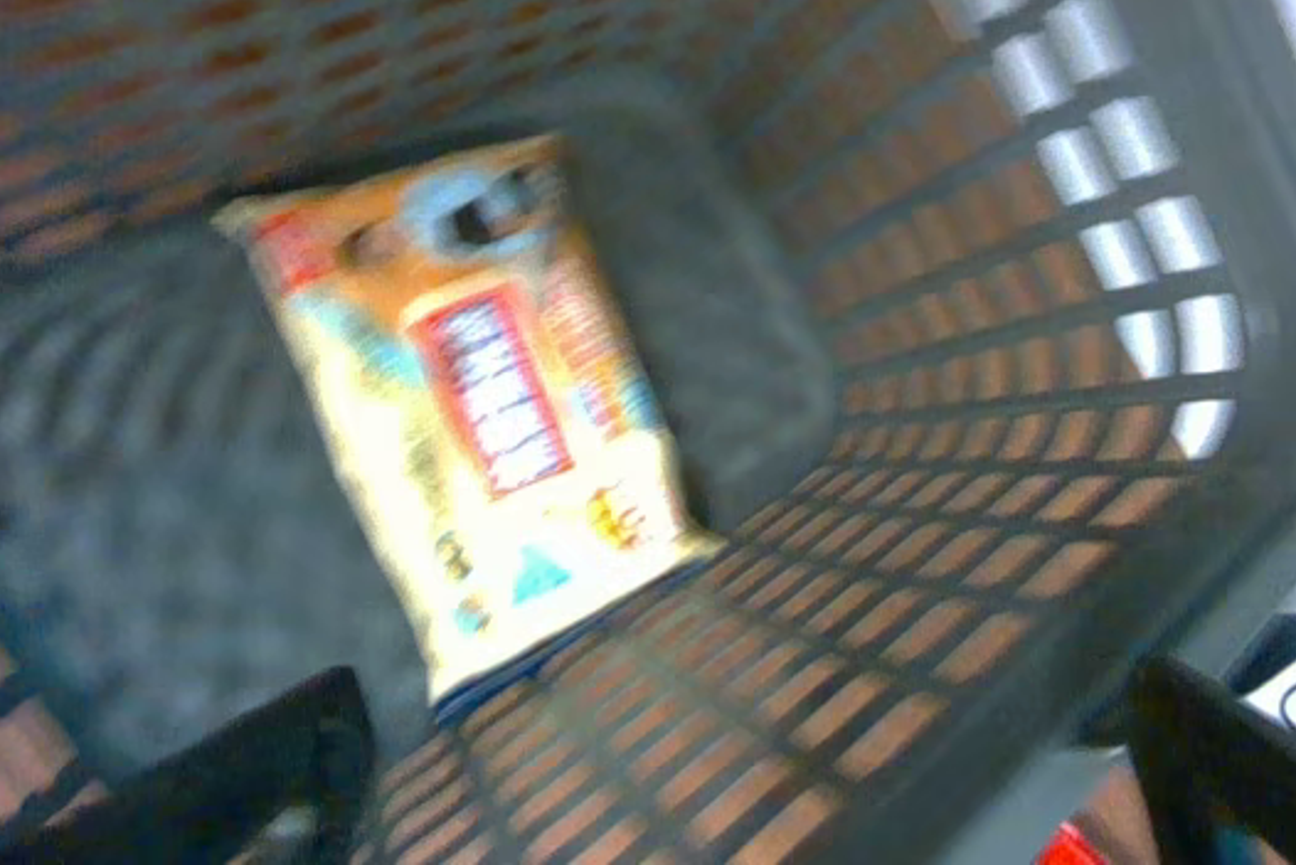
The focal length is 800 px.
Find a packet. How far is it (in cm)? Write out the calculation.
Position in the image: (498, 442)
Edges: (385, 175), (583, 618)
Apparent size = √((583 − 385)² + (618 − 175)²) = 485 px
True size ≈ 21.1 cm
Distance from the camera = focal length × true size / apparent size = 800 × 21.1 / 485 = 34.8 cm
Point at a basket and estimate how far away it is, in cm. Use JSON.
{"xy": [964, 198], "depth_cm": 32.3}
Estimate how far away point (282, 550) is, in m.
0.327
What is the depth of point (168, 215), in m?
0.311
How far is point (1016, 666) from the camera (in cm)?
19.8
